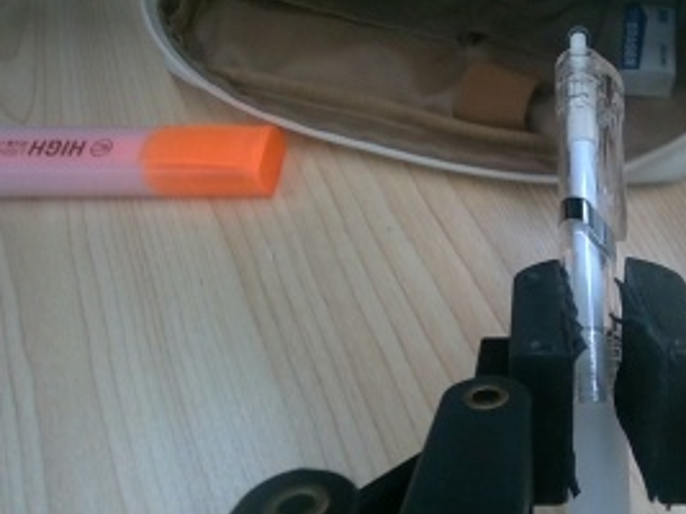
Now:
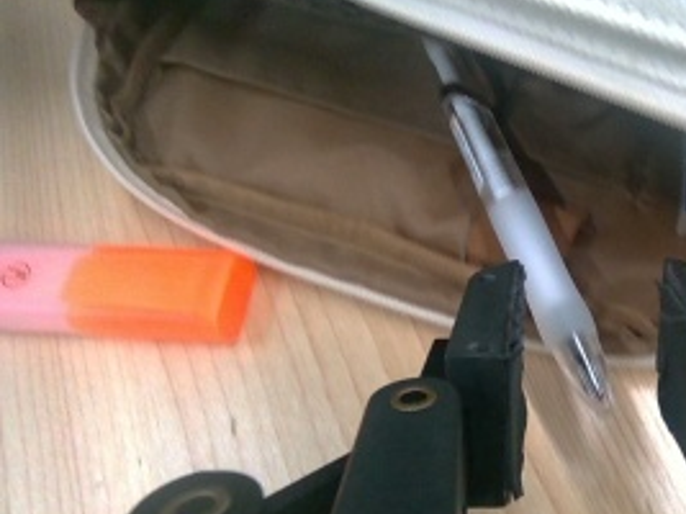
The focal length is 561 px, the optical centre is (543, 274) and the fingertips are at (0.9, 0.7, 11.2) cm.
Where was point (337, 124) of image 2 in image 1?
[349, 29]
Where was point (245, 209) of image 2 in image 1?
[278, 93]
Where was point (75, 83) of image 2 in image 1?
[143, 0]
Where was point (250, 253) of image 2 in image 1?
[282, 122]
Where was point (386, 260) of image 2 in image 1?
[390, 123]
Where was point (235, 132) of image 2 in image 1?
[268, 38]
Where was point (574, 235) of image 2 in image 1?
[531, 95]
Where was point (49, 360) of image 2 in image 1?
[126, 216]
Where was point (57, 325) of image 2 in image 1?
[133, 184]
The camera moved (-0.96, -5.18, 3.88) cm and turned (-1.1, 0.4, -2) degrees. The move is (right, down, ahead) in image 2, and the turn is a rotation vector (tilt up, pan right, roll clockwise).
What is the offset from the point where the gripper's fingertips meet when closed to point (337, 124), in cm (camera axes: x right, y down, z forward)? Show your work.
In image 1: (349, 29)
Lens distortion: small
Corrected for the turn = (349, 29) rotated by (1.1, -0.4, 2) degrees = (352, 9)
Shift in y = 9 - 124 = -115 px
Pixels from centre = 9 - 274 = -265 px
Depth = (focal length × move down - pixels from centre × move ahead) / shift = (561 × (-5.18) - (-265) × 3.88) / (-115) = (-2905.98 - (-1028.2)) / (-115) = -1877.78 / (-115) = 16.3 cm
Right of the camera = (x - centre x) × depth / focal length = (337 - 543) × 16.3 / 561 = -6.0 cm
Down from the camera = (y - centre y) × depth / focal length = (124 - 274) × 16.3 / 561 = -4.4 cm
From the fingertips = (right, down, depth) - fingertips = (-6.0, -4.4, 16.3) - (0.9, 0.7, 11.2) = (-6.9, -5.1, 5.1) cm
If I closed now, would that point be between the fingertips? no
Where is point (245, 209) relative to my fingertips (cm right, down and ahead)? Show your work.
In image 1: (278, 93)
Lens distortion: small
Corrected for the turn = (278, 93) rotated by (1.1, -0.4, 2) degrees = (278, 71)
Shift in y = 71 - 209 = -138 px
Pixels from centre = 71 - 274 = -203 px
Depth = (focal length × move down - pixels from centre × move ahead) / shift = (561 × (-5.18) - (-203) × 3.88) / (-138) = (-2905.98 - (-787.64)) / (-138) = -2118.34 / (-138) = 15.4 cm
Right of the camera = (x - centre x) × depth / focal length = (245 - 543) × 15.4 / 561 = -8.2 cm
Down from the camera = (y - centre y) × depth / focal length = (209 - 274) × 15.4 / 561 = -1.8 cm
From the fingertips = (right, down, depth) - fingertips = (-8.2, -1.8, 15.4) - (0.9, 0.7, 11.2) = (-9.1, -2.5, 4.2) cm
If I closed now, would that point be between the fingertips? no
